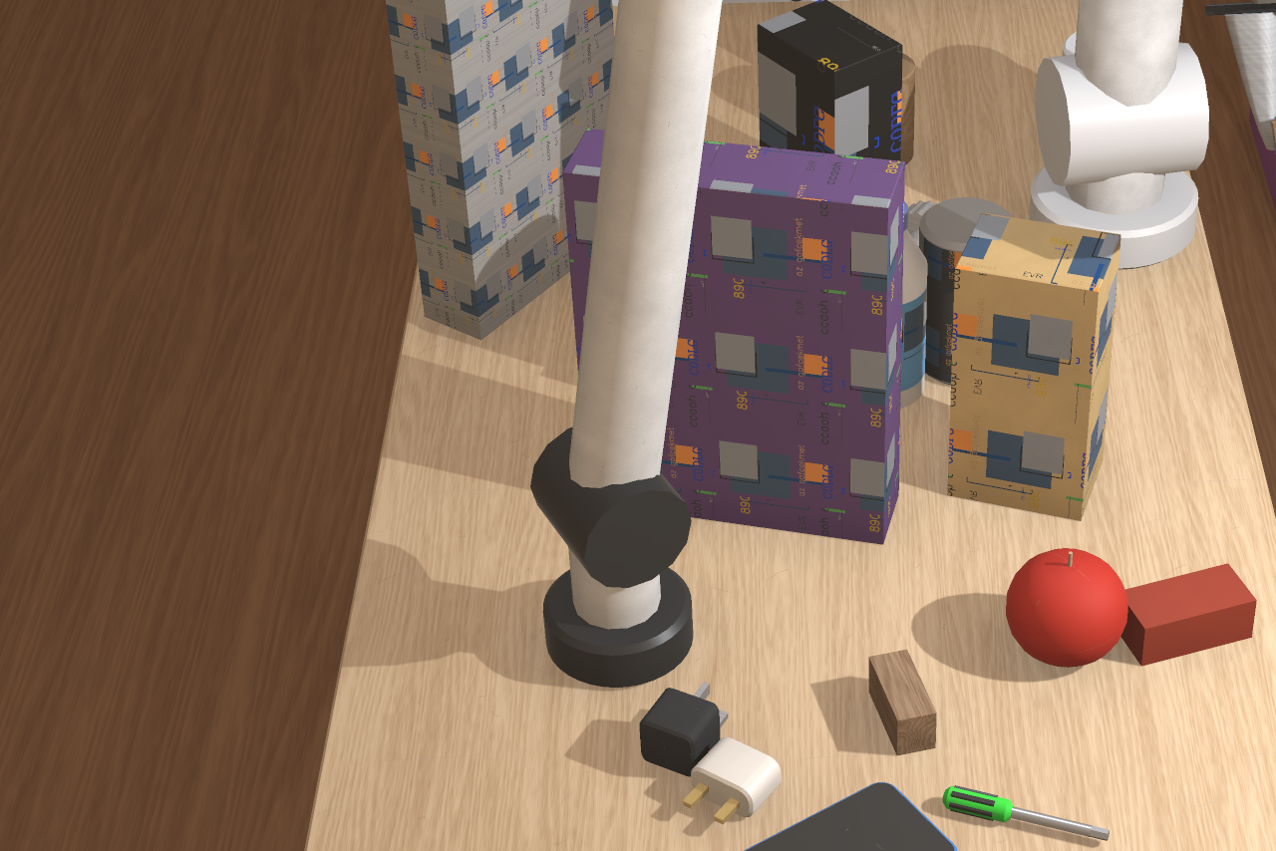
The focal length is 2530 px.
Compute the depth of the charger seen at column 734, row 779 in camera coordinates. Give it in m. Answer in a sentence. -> The depth at the charger seen at column 734, row 779 is 1.47m.
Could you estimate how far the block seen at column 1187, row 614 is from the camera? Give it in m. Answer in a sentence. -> The block seen at column 1187, row 614 appears at a camera distance of 1.56m.
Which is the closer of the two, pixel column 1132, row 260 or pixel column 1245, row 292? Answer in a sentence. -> Of pixel column 1132, row 260 and pixel column 1245, row 292, the shallower in depth is pixel column 1132, row 260.
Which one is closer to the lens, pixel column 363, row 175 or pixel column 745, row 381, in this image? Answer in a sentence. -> From the camera's viewpoint, the closer of pixel column 363, row 175 and pixel column 745, row 381 is pixel column 745, row 381.
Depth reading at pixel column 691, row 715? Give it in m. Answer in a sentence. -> From the lens, pixel column 691, row 715 is about 1.50m away.
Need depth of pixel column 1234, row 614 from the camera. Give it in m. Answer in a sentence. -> The depth at pixel column 1234, row 614 is 1.56m.
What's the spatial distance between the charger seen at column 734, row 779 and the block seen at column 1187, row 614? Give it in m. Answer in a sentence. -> The straight-line distance between the charger seen at column 734, row 779 and the block seen at column 1187, row 614 is 0.31m.
